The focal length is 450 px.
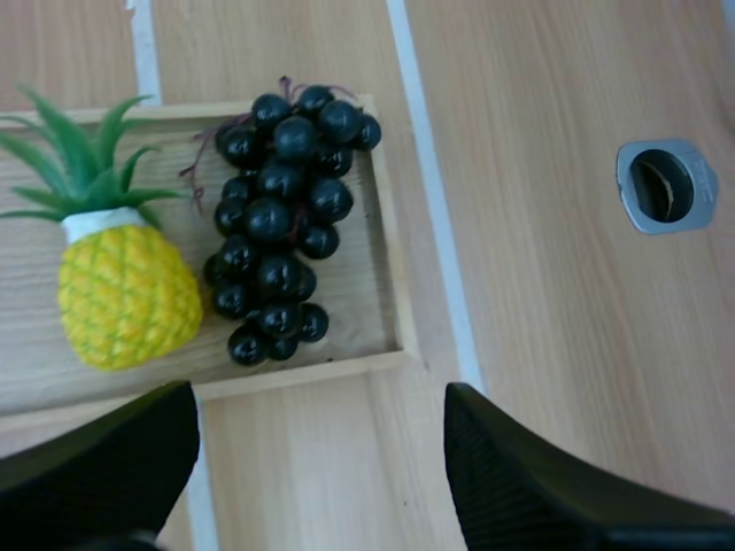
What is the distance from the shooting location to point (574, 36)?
0.323 metres

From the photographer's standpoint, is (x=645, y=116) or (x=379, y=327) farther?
(x=645, y=116)

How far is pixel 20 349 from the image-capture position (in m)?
0.224

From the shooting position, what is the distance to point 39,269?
0.760ft

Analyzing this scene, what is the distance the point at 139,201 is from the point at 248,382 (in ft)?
0.339

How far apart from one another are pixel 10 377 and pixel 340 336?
0.551ft

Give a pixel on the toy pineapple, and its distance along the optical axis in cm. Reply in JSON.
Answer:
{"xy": [121, 293], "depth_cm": 18.3}

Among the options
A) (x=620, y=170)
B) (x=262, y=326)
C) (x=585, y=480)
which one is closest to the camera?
(x=585, y=480)

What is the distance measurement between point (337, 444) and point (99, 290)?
5.79 inches

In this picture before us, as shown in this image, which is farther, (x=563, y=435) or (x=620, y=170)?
(x=620, y=170)

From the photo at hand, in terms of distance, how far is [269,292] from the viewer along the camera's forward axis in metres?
0.202

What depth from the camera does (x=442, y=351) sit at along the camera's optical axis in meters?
0.272

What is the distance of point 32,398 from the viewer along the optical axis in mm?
222

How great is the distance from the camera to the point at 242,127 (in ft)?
0.738

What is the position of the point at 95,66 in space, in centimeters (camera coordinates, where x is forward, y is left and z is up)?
(26.0, 16.2, 12.7)

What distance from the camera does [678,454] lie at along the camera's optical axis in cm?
29.0

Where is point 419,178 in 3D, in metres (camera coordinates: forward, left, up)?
(0.286, -0.032, 0.065)

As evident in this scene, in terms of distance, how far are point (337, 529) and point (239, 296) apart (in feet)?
0.472
